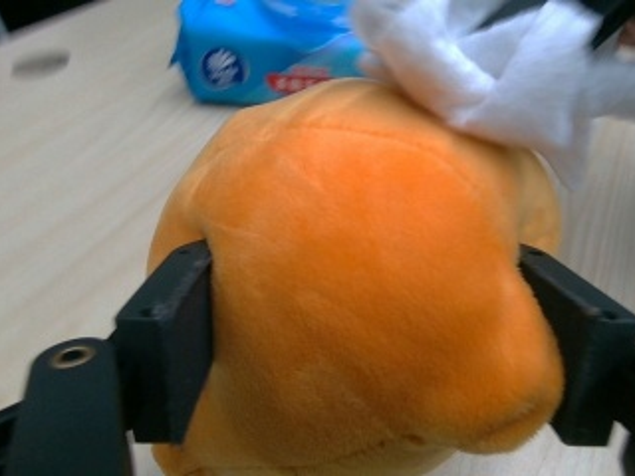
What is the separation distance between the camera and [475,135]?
0.328ft

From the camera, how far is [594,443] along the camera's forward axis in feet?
0.237

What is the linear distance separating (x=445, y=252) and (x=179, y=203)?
59 millimetres

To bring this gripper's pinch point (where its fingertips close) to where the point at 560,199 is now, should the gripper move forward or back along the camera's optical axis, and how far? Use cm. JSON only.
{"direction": "forward", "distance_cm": 13.2}

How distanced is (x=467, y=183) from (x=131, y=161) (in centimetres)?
25.8

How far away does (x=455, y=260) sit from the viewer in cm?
6.9

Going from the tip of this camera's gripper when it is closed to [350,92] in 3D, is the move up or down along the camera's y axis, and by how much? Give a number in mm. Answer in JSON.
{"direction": "up", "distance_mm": 38}

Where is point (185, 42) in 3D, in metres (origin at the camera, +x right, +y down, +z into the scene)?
(-0.091, -0.135, 0.295)

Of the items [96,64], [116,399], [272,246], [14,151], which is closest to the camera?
[116,399]

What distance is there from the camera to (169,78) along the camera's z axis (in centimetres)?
36.1

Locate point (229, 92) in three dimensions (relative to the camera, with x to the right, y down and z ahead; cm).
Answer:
(-6.4, -10.5, 31.0)

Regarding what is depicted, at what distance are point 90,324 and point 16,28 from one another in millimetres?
1998

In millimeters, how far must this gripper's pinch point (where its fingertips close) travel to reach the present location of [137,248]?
154

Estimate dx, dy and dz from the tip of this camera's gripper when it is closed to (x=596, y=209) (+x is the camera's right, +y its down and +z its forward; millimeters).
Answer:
(146, -24, 125)

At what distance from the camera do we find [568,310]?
7.2 cm

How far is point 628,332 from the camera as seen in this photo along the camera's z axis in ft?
0.218

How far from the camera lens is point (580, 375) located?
0.069 m

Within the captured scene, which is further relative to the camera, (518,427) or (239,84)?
(239,84)

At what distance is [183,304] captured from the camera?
0.069m

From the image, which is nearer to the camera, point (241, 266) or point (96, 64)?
point (241, 266)

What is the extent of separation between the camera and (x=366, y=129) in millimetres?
79

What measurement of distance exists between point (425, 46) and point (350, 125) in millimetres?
29

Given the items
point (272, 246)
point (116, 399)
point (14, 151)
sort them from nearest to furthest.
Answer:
1. point (116, 399)
2. point (272, 246)
3. point (14, 151)

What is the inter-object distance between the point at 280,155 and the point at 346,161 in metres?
0.013

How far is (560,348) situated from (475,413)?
0.066ft

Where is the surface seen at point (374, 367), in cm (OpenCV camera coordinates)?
(0.9, 2.1, 6.9)

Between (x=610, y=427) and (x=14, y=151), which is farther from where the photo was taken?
(x=14, y=151)
